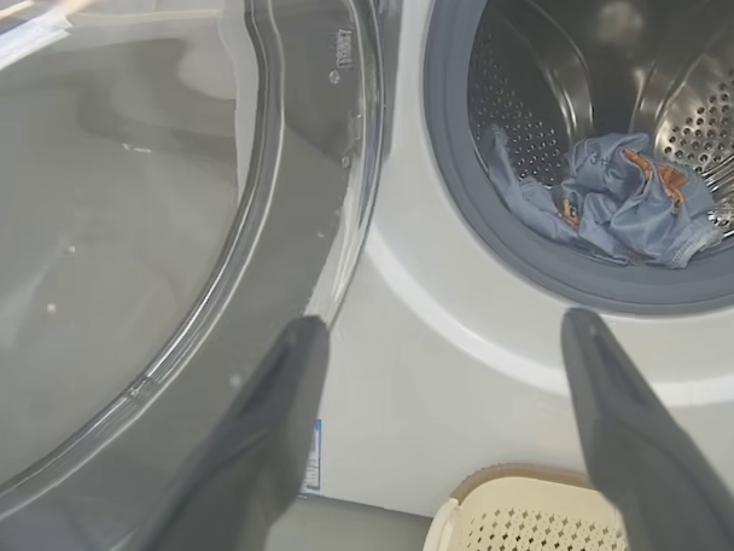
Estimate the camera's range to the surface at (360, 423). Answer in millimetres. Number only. 556
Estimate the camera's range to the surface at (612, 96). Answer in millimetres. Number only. 691
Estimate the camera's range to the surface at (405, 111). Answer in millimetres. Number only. 416
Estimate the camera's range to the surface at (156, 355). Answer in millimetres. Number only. 310
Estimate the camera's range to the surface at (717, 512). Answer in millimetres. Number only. 59
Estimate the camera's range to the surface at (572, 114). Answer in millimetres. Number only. 713
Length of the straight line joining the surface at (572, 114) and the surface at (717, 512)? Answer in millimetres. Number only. 729
